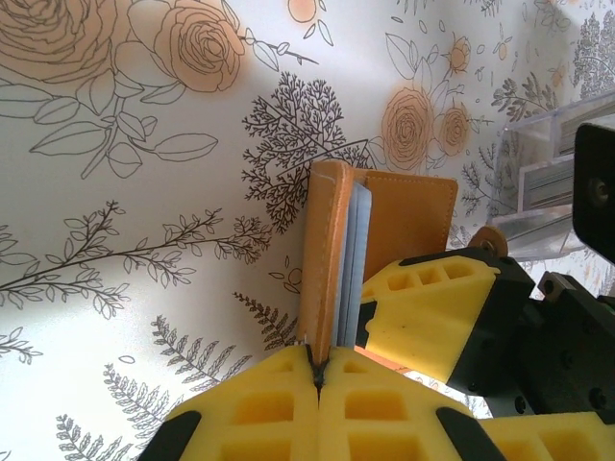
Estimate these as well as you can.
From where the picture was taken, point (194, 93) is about 115 millimeters away.
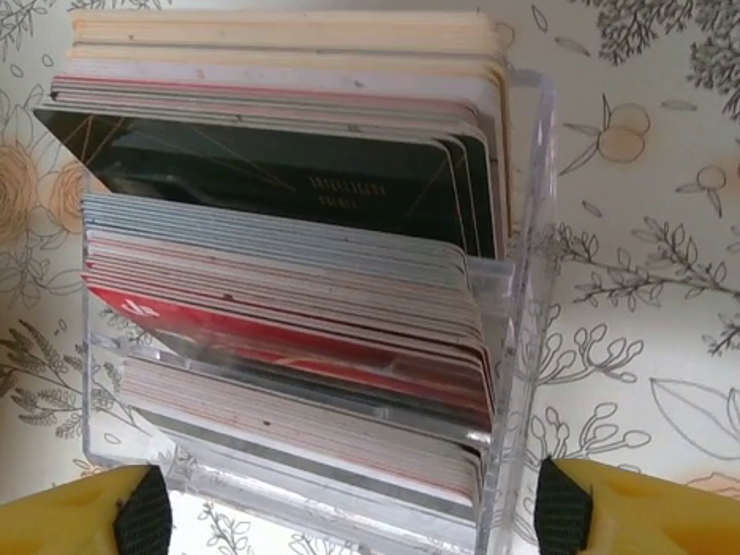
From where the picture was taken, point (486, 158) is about 96 millimeters away.
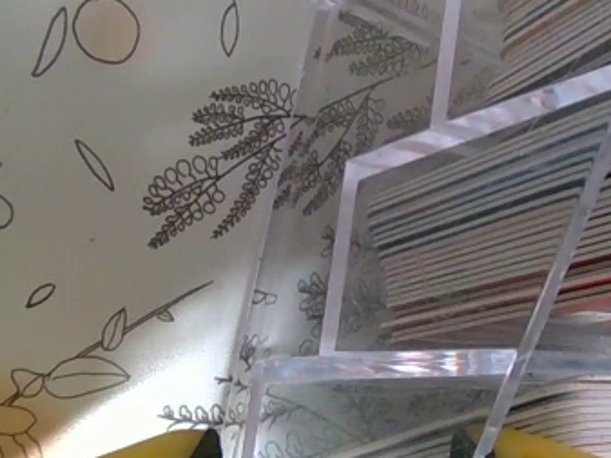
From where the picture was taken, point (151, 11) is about 99 millimeters away.
